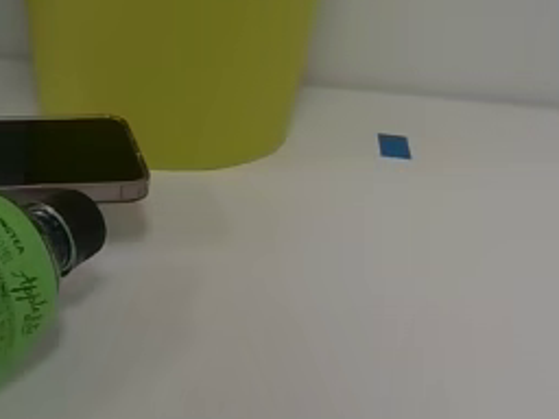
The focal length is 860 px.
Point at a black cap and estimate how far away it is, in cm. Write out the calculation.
Position in the image: (79, 217)
Opposite edges: (66, 191), (94, 255)
Apparent size = √((94 − 66)² + (255 − 191)²) = 70 px
Real size ≈ 2.8 cm
Distance = focal length × real size ÷ apparent size = 860 × 2.8 ÷ 70 = 34.4 cm
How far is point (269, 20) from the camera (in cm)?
45.7
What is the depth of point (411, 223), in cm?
45.1
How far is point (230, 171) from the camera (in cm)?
49.3
